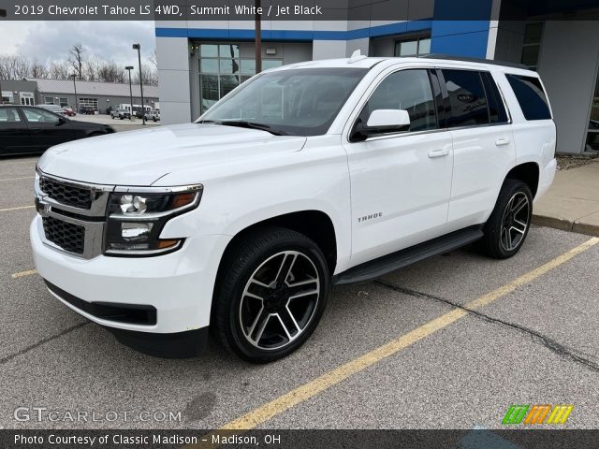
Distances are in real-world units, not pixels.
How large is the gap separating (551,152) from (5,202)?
810 cm

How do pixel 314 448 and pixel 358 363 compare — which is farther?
pixel 358 363

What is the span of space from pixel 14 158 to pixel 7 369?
13.1m

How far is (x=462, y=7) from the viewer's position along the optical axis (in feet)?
43.1

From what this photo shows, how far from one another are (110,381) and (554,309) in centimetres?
346

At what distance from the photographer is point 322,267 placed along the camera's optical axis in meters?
3.12

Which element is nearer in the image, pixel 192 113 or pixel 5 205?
pixel 5 205

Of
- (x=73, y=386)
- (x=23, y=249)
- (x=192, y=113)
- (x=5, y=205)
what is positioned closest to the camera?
(x=73, y=386)

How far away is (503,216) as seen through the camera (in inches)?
186

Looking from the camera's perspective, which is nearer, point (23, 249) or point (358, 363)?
point (358, 363)

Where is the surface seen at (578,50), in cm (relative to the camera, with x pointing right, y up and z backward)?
(766, 476, -1262)

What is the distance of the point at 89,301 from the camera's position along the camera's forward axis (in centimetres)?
250

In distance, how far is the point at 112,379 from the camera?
2855 millimetres

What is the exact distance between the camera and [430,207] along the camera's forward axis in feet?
12.5

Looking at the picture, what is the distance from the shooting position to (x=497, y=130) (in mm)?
4430

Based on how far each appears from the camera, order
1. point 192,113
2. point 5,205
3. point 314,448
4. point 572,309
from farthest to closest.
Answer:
point 192,113, point 5,205, point 572,309, point 314,448

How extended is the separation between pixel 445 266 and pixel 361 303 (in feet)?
4.50

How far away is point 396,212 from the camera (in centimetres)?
352

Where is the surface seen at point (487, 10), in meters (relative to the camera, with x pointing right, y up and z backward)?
(5.07, 5.78, -12.45)

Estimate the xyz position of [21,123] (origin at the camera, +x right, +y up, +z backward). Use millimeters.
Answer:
(-7890, 2861, -13094)

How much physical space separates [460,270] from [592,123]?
11.1 meters

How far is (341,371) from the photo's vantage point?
9.69 ft

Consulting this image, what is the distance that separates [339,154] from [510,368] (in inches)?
70.4
